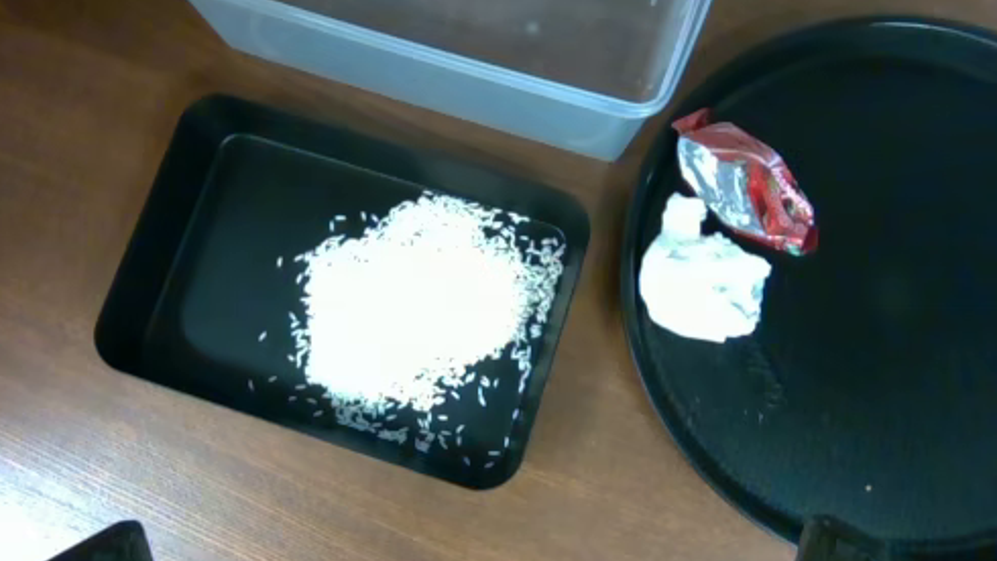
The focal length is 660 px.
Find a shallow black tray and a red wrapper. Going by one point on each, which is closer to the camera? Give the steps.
Shallow black tray: pixel (267, 173), depth: about 45.0 cm
Red wrapper: pixel (737, 175), depth: about 40.2 cm
Comparison: 40.2 < 45.0
Closer to the camera: red wrapper
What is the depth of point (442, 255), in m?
0.437
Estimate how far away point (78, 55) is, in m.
0.469
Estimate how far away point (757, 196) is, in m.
0.397
